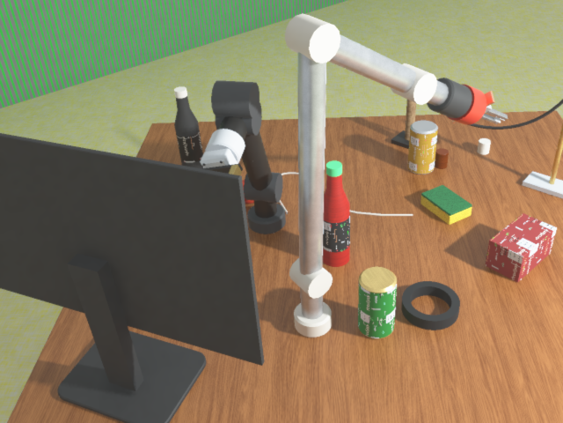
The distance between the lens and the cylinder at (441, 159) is one hundred fifty-three centimetres.
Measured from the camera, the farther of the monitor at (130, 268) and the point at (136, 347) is the point at (136, 347).
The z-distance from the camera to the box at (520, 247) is one hundred eighteen centimetres.
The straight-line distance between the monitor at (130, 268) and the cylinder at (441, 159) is ninety-two centimetres.
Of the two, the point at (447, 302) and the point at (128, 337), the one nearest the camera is the point at (128, 337).
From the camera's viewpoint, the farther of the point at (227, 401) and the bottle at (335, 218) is the bottle at (335, 218).
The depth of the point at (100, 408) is one hundred one centimetres.
